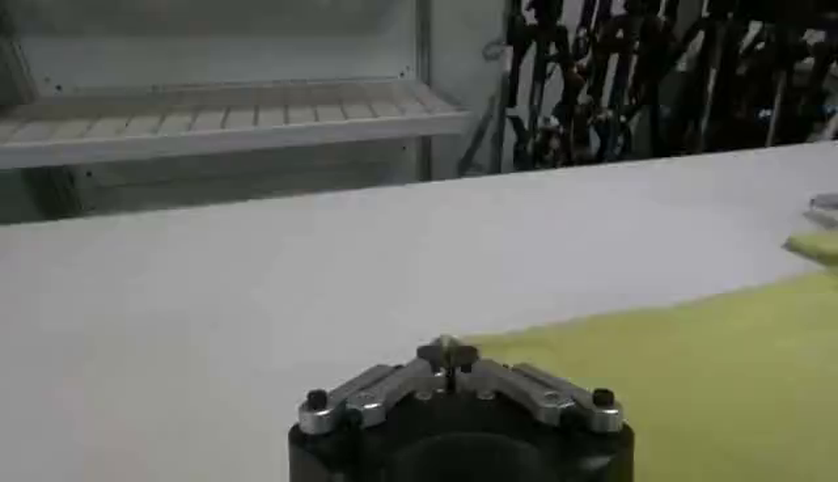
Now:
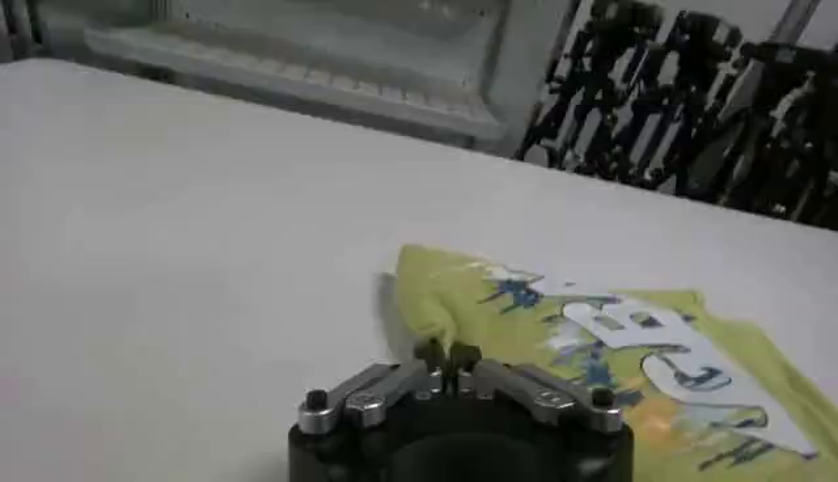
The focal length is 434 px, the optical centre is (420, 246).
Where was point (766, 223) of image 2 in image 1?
[819, 152]
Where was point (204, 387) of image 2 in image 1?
out of view
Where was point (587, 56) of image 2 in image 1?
[529, 9]
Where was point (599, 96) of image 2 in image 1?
[553, 50]
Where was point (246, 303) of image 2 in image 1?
out of view
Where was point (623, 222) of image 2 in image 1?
[698, 220]
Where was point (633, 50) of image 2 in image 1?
out of view
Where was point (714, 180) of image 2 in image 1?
[687, 101]
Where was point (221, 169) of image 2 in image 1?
[147, 373]
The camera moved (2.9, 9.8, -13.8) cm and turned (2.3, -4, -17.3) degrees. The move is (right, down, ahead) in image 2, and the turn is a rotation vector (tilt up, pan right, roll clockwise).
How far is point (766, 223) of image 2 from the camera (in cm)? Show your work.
Match in image 1: (819, 152)
Lens distortion: small
Corrected for the turn = (819, 152) rotated by (-2.3, 4, 17.3) degrees = (886, 299)
Parallax in x = 886 − 766 = 120 px
Pixels from centre = 886 − 420 = 466 px
Depth = (focal length × move right − pixels from centre × move ahead) ÷ parallax = (434 × 2.9 − 466 × (-13.8)) ÷ 120 = (1258.6 − (-6430.8)) ÷ 120 = 7689.4 ÷ 120 = 64.1 cm
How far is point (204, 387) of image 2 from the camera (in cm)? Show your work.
Match in image 1: out of view, so can't triangulate
Estimated depth ≈ 19.0 cm
